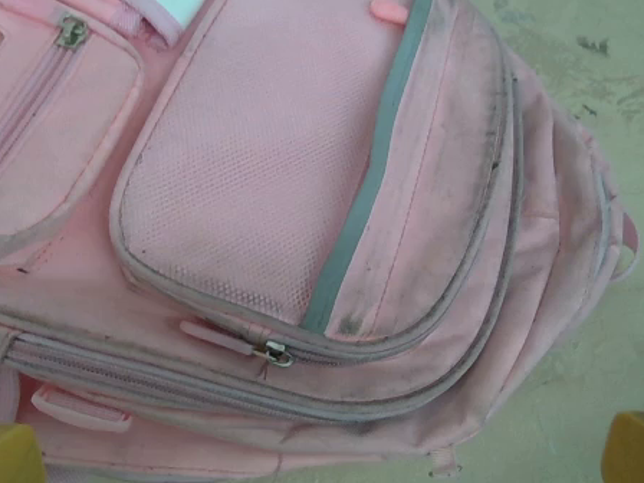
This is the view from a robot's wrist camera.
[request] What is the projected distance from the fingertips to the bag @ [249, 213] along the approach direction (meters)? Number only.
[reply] 0.134
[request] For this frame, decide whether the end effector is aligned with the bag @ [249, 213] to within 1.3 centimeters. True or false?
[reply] false
